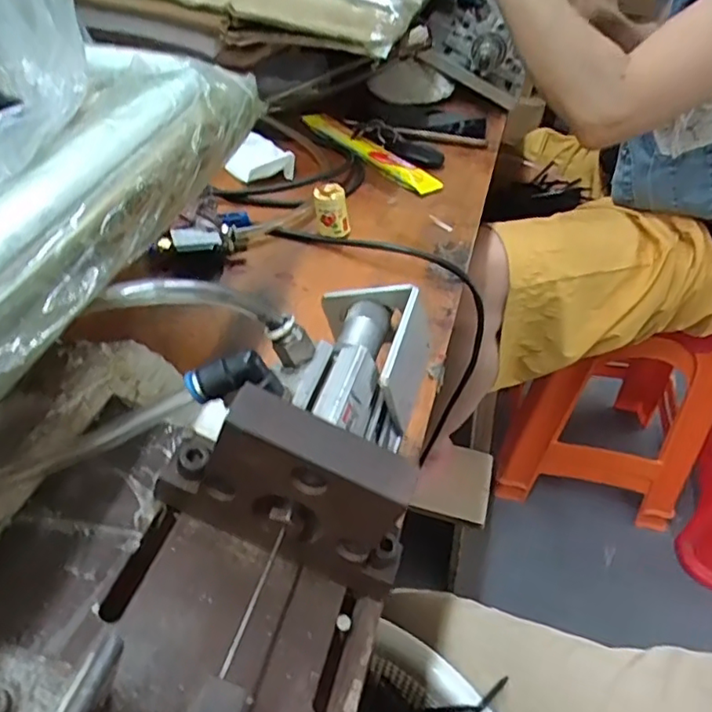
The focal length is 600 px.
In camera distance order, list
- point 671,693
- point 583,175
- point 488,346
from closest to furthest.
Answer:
point 671,693 → point 488,346 → point 583,175

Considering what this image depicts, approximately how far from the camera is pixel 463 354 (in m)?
0.72

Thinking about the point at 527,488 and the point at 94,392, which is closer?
the point at 94,392

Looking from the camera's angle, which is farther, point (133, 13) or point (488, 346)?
point (488, 346)

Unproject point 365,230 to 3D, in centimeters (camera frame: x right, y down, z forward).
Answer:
(0.8, -11.2, 53.9)

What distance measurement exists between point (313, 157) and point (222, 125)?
30.6 cm

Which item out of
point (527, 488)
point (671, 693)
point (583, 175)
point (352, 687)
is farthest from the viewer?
point (527, 488)

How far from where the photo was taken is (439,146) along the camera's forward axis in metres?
0.67

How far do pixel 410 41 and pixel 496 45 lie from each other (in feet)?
0.59

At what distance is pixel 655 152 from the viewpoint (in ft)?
2.39

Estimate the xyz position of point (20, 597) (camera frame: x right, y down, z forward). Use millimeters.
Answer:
(-116, 84, 208)

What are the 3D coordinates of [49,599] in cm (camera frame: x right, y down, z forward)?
(-10.8, 8.6, 21.1)

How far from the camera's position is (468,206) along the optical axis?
573 millimetres

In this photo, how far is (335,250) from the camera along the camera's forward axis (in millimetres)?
487

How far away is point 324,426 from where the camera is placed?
217 millimetres

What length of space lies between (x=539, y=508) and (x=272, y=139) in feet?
2.95

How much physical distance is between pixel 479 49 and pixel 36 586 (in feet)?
2.43

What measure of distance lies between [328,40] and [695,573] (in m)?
1.10

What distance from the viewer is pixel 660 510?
1131 mm

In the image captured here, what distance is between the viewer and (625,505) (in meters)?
1.14

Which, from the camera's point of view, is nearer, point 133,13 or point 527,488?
point 133,13

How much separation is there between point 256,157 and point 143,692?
51.6 cm

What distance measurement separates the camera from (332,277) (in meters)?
0.47
